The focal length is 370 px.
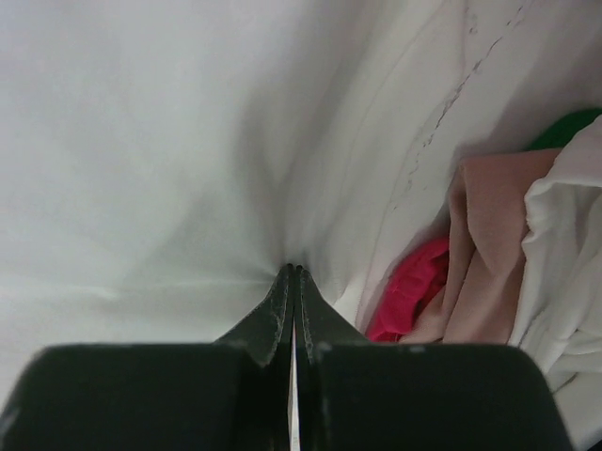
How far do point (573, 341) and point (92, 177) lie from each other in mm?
162

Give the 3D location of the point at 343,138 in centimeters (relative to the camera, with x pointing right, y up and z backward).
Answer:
(1.5, 3.0, -12.5)

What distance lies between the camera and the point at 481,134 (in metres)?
0.14

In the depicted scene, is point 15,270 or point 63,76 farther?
point 15,270

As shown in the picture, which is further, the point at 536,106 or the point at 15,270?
the point at 536,106

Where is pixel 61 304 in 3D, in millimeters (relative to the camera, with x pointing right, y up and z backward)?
(-83, -28, -128)

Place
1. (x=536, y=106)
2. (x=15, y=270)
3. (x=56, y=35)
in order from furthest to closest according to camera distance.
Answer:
(x=536, y=106) → (x=15, y=270) → (x=56, y=35)

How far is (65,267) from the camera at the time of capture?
0.396ft

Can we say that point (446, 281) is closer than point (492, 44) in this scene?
No

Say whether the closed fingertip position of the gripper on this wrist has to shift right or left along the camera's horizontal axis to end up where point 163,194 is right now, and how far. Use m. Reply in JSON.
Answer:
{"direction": "left", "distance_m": 0.042}

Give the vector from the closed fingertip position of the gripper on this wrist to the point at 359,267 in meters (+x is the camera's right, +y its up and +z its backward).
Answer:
(0.028, 0.003, -0.012)

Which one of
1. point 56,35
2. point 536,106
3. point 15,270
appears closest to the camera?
point 56,35

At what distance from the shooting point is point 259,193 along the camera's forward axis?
12.7 cm

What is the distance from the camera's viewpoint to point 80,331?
136 millimetres

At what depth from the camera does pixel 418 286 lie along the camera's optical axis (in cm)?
15.7

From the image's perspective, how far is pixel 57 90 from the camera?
94mm

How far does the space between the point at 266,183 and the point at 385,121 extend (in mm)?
45

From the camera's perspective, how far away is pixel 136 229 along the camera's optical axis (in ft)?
0.40

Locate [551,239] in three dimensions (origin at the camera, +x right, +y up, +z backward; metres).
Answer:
(0.090, -0.005, -0.129)

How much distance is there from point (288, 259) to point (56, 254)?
7.9cm

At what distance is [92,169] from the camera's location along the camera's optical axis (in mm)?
107

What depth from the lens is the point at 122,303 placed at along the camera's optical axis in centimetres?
13.5

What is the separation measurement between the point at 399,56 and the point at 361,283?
9.5 centimetres

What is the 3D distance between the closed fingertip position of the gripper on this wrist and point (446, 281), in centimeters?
6.4

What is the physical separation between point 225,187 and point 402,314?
0.312 ft

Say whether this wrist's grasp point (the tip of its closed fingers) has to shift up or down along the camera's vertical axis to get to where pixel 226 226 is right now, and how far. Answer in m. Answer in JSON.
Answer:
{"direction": "up", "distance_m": 0.021}

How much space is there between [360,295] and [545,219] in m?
0.08
